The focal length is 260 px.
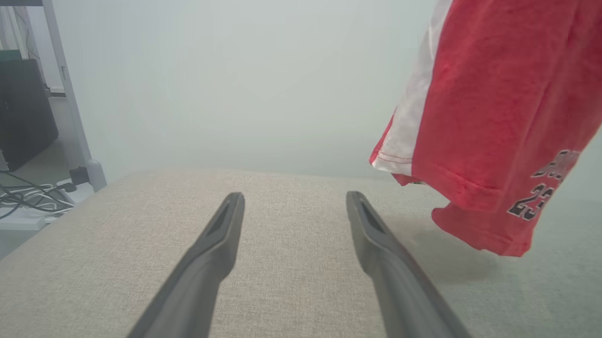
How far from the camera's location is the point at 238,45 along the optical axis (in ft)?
2.063

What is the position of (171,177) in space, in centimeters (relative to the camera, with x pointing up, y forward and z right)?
(-1.5, 44.6, -22.6)

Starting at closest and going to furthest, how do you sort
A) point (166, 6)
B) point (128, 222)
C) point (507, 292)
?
point (507, 292) < point (128, 222) < point (166, 6)

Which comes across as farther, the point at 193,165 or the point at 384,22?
the point at 193,165

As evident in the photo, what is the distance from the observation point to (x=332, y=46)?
63.3cm

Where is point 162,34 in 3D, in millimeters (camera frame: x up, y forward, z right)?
(321, 615, -331)

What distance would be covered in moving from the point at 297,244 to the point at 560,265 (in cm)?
30.6

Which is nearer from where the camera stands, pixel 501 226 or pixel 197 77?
pixel 501 226

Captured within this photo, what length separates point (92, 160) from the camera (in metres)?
0.757

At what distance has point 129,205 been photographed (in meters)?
0.349

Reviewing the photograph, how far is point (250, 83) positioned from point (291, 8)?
0.196m

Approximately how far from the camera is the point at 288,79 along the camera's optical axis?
2.177ft

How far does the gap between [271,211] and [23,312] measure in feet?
0.840

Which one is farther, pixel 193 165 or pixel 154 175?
pixel 193 165

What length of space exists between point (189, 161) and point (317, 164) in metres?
0.377

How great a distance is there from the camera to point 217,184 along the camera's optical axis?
419 millimetres

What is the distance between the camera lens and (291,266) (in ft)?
0.845

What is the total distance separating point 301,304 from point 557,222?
42.1 centimetres

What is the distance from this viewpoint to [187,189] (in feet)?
1.300

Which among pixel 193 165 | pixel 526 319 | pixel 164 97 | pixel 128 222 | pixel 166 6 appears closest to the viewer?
pixel 526 319

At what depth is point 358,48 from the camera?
0.635 m

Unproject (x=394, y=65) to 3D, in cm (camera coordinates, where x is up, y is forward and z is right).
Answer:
(25.7, 65.3, 23.3)

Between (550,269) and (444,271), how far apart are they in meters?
0.131
